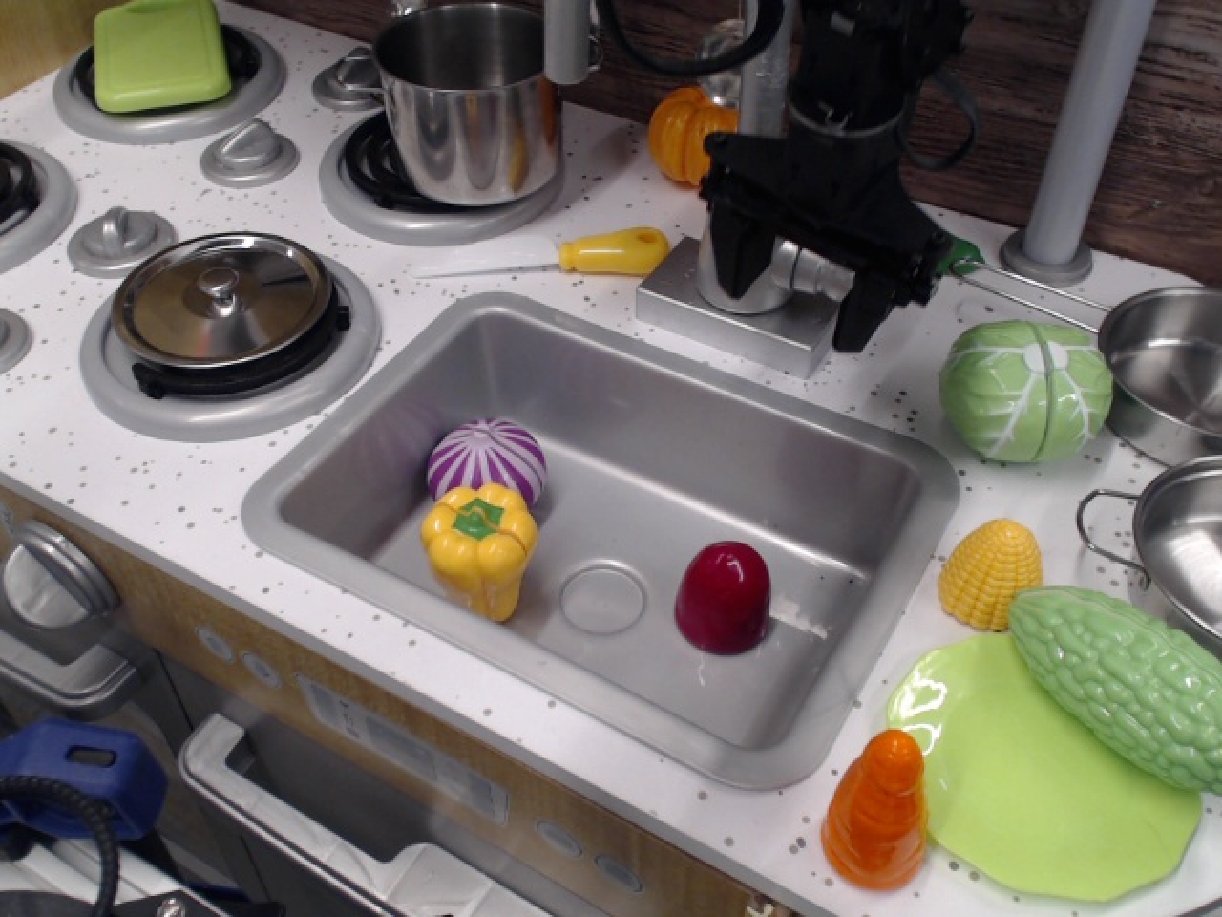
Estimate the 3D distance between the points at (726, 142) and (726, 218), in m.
0.029
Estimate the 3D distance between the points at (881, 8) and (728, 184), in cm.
12.3
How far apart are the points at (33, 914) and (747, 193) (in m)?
0.330
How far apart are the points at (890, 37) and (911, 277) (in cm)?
10.0
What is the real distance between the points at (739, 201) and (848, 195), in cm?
5.2
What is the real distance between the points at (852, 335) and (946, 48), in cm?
11.9
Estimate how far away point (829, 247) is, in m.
0.440
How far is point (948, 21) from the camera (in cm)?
36.0
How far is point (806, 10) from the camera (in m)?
0.361
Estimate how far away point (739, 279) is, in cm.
47.7
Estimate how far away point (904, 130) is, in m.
0.422
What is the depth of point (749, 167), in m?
0.435
